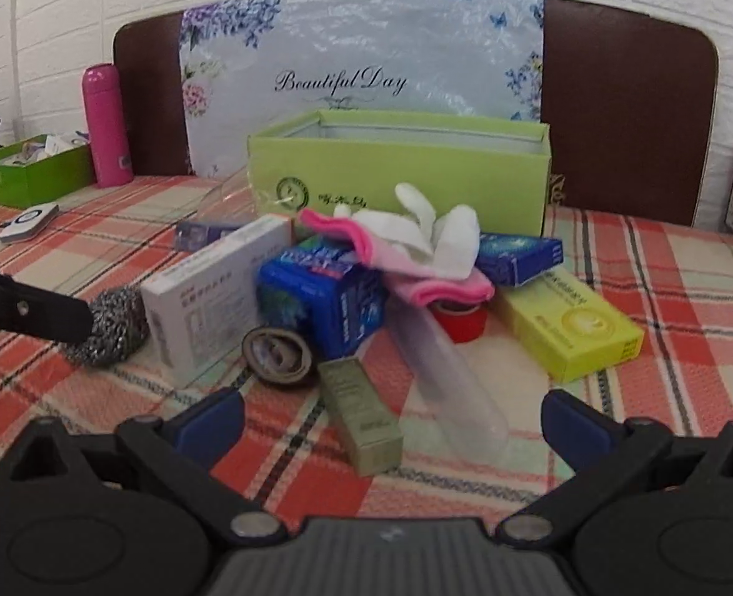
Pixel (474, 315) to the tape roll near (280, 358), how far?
0.123m
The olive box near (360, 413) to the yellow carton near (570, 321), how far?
0.150m
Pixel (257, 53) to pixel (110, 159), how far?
0.294m
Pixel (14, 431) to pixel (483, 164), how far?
0.383m
